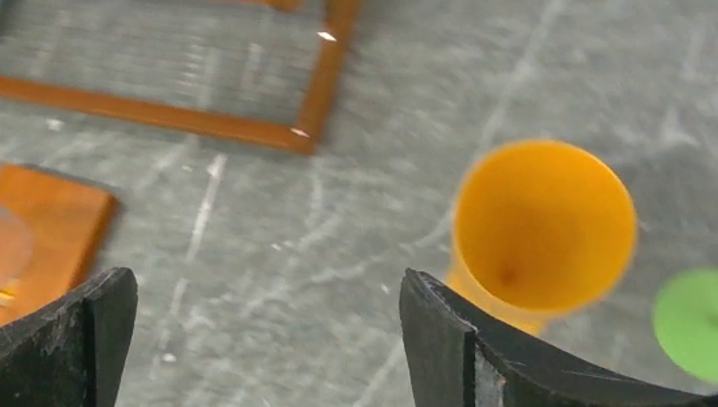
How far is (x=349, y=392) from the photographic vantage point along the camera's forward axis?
1.384 ft

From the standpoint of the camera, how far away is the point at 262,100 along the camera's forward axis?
1.684 ft

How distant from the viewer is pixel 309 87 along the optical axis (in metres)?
0.466

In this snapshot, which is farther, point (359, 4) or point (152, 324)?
point (359, 4)

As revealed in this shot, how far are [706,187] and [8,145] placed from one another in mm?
594

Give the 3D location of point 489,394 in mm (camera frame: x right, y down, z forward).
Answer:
(19, 28, 87)

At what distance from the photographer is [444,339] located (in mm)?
109

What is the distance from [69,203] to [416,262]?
0.974 feet

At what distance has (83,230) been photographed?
46.5 cm

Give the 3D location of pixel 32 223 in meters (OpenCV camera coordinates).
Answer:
(-0.281, 0.017, 0.471)

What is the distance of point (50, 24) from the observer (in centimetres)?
56.9

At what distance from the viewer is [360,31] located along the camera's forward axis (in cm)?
52.8

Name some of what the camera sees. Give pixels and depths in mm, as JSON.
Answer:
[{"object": "orange goblet", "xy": [542, 222], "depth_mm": 335}]

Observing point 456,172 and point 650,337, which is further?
point 456,172

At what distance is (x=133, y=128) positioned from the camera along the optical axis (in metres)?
0.518

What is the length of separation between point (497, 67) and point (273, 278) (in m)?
0.254

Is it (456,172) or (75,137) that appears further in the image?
(75,137)

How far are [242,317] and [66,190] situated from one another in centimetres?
19.5
